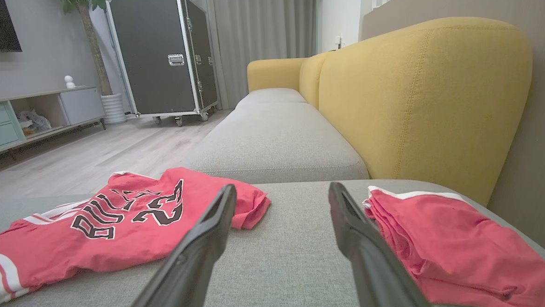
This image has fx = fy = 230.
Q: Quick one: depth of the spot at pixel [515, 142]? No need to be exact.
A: Seen from the camera, the spot at pixel [515, 142] lies at a depth of 52 centimetres.
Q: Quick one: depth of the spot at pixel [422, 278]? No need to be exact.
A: Seen from the camera, the spot at pixel [422, 278] lies at a depth of 19 centimetres.
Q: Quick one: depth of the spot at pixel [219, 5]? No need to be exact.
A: Seen from the camera, the spot at pixel [219, 5] lies at a depth of 322 centimetres.
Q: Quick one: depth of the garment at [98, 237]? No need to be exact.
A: Seen from the camera, the garment at [98, 237] lies at a depth of 29 centimetres.
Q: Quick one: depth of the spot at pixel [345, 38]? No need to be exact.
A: Seen from the camera, the spot at pixel [345, 38] lies at a depth of 195 centimetres.
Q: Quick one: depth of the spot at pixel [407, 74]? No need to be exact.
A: Seen from the camera, the spot at pixel [407, 74] lies at a depth of 52 centimetres.
